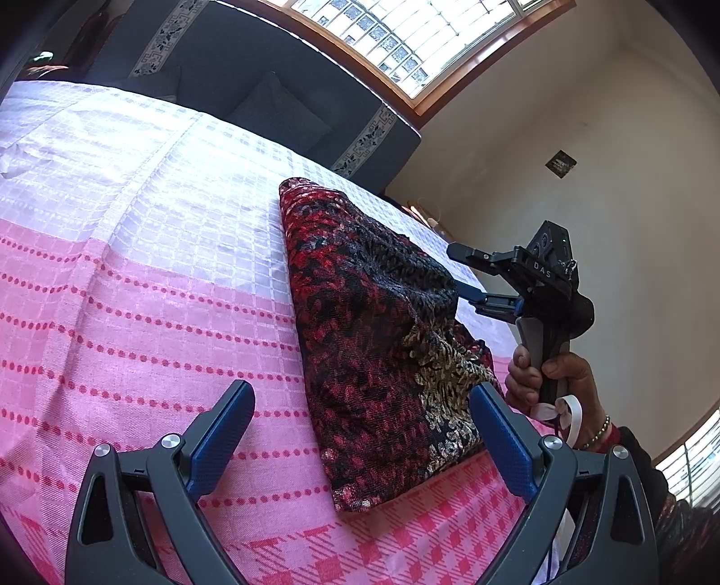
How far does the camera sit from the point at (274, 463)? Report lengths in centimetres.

10.5

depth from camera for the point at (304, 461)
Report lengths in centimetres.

11.5

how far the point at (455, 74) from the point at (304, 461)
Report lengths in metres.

1.817

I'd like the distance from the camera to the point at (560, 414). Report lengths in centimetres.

20.5

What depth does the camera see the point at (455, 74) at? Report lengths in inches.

44.0

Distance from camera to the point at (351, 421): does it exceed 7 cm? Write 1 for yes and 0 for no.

1

